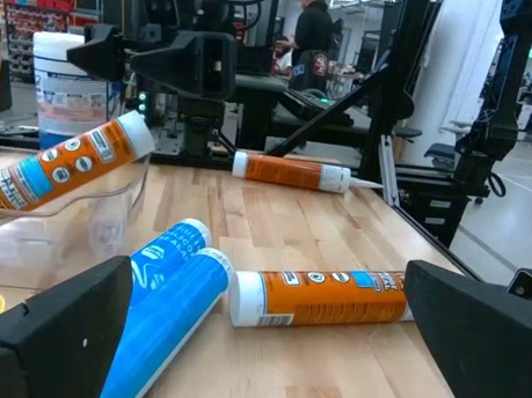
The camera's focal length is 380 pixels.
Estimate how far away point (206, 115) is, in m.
0.722
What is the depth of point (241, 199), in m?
0.606
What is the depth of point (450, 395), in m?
0.293
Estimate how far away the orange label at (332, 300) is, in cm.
33.5
